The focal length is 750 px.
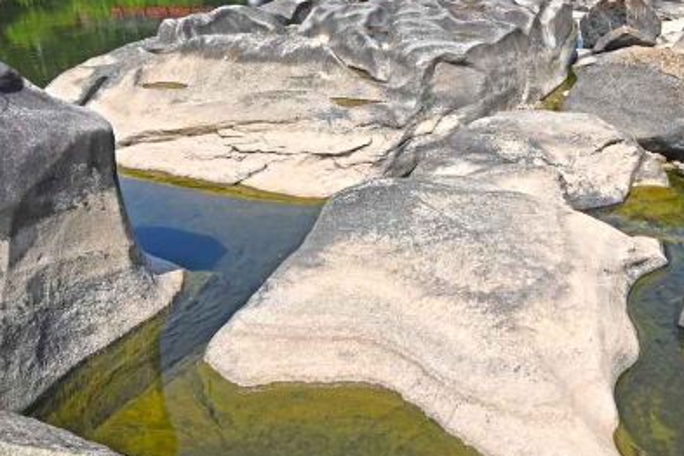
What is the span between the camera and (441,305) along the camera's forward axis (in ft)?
17.5

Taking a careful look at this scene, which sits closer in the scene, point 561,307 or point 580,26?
point 561,307

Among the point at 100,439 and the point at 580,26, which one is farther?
the point at 580,26

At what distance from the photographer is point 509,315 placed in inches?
201

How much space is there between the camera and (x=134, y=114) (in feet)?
34.6

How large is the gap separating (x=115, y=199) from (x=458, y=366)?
2.96 m

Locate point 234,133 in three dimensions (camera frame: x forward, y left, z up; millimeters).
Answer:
(9724, 1244, 1199)

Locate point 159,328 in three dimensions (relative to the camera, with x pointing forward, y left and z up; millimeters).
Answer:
(6402, 1329, -738)

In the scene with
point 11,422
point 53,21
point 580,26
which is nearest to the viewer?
point 11,422

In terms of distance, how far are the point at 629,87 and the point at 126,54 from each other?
25.3 feet

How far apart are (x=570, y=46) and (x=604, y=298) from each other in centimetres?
866

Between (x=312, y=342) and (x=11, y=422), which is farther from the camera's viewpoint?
(x=312, y=342)

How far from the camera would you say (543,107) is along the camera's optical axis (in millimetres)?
11345

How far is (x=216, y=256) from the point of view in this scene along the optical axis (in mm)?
7575

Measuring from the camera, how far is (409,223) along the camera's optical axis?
5.99 meters

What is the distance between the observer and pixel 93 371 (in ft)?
19.4

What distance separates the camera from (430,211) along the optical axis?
611 centimetres

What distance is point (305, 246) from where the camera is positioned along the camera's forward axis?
6194 millimetres

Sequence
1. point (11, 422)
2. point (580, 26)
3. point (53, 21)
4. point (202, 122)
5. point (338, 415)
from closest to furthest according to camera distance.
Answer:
1. point (11, 422)
2. point (338, 415)
3. point (202, 122)
4. point (580, 26)
5. point (53, 21)

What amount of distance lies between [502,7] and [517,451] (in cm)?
873

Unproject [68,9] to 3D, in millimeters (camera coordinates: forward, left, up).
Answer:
(25422, 8232, 6939)

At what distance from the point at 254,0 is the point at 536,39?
58.4 feet

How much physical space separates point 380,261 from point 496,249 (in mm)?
878
